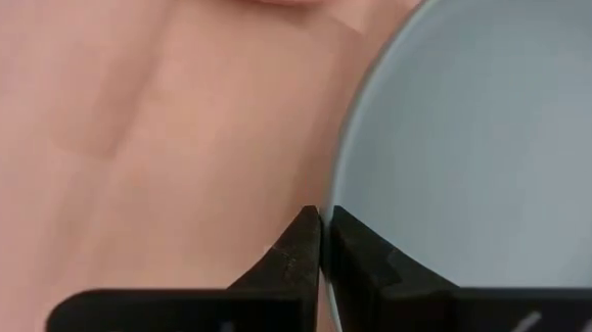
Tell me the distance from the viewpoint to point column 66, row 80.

Point column 66, row 80 appears at a camera distance of 179 mm.

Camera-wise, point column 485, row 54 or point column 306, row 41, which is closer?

Measured from the camera, the closer of point column 485, row 54 and point column 306, row 41 is point column 485, row 54.

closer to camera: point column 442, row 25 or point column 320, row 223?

From the camera's viewpoint, the closer of point column 442, row 25 and point column 320, row 223 is point column 320, row 223.

